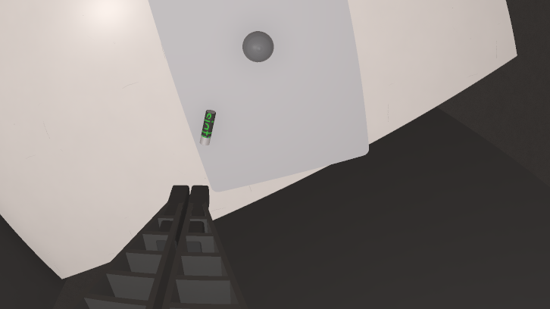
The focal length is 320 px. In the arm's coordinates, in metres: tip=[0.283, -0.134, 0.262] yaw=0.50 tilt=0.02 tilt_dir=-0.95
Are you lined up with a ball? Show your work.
Ball: pixel (257, 46)
Spot straight below the gripper: (220, 61)
Gap right in the picture ~ 0.047 m
Gap up in the picture ~ 0.026 m
Picture right, in the arm's axes = (cos(yaw), sin(yaw)) = (cos(0.50), sin(0.50)) = (0.878, 0.479)
Picture up, in the arm's axes = (-sin(yaw), cos(yaw)) = (-0.479, 0.878)
Move = gap right * picture right + gap up * picture up = 0.047 * (0.878, 0.479) + 0.026 * (-0.479, 0.878) = (0.029, 0.045) m
New position = tip + move = (0.283, -0.134) + (0.029, 0.045) = (0.312, -0.089) m
Distance to move = sqrt(0.029**2 + 0.045**2) = 0.054 m
Lined up (within 0.02 m)? 0.054 >= 0.02, so no
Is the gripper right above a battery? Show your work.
Battery: pixel (207, 127)
Spot straight below the gripper: (220, 61)
Gap right in the picture ~ -0.018 m
Gap up in the picture ~ -0.090 m
Picture right, in the arm's axes = (cos(yaw), sin(yaw)) = (cos(0.50), sin(0.50)) = (0.878, 0.479)
Picture up, in the arm's axes = (-sin(yaw), cos(yaw)) = (-0.479, 0.878)
Move = gap right * picture right + gap up * picture up = -0.018 * (0.878, 0.479) + (-0.090) * (-0.479, 0.878) = (0.027, -0.088) m
New position = tip + move = (0.283, -0.134) + (0.027, -0.088) = (0.310, -0.222) m
Distance to move = sqrt(0.027**2 + (-0.088)**2) = 0.092 m
Lined up (within 0.02 m)? 0.092 >= 0.02, so no
